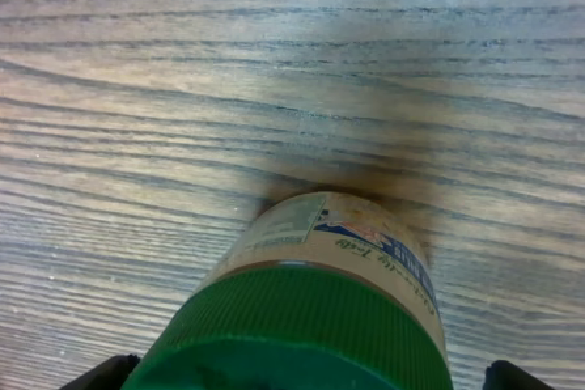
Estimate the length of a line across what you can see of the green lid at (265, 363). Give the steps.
Physical span ≈ 5.7 cm
Opposite edges: (140, 363), (444, 363)
Span in the image = 444 - 140 = 304 px
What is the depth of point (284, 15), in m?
0.13
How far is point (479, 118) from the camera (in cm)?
12.8
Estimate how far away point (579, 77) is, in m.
0.12
